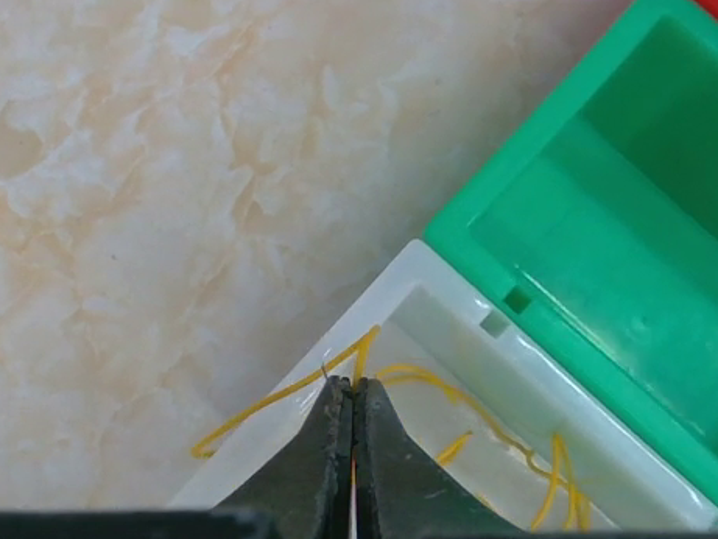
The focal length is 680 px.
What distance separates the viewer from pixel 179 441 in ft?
0.862

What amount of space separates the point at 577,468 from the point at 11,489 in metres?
0.213

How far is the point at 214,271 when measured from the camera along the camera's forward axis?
277mm

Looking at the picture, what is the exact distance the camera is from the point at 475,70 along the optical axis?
0.301 m

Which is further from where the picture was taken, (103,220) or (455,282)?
(103,220)

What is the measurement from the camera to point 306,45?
299 mm

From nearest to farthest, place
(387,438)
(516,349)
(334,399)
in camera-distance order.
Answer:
(387,438)
(334,399)
(516,349)

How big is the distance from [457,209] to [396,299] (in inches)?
1.30

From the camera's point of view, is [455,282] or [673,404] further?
[673,404]

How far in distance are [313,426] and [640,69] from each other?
19.9cm

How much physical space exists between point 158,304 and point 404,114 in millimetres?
132

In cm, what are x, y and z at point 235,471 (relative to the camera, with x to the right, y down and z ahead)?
(-3.5, 5.7, 18.8)

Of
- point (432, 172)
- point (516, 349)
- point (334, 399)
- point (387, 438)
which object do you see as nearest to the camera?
point (387, 438)

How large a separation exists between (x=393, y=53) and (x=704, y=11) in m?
0.125

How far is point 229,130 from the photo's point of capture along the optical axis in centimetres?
28.9

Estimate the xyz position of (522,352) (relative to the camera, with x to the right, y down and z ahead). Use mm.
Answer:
(48, 25, 199)

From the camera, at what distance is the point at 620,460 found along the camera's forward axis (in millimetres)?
195

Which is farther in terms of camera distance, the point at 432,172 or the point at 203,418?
the point at 432,172

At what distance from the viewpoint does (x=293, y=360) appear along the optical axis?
0.272m

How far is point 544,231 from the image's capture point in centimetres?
28.6

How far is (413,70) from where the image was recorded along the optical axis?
0.300 meters

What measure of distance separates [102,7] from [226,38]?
0.056 meters

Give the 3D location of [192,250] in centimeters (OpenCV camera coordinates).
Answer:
(-6.9, -0.8, 27.8)
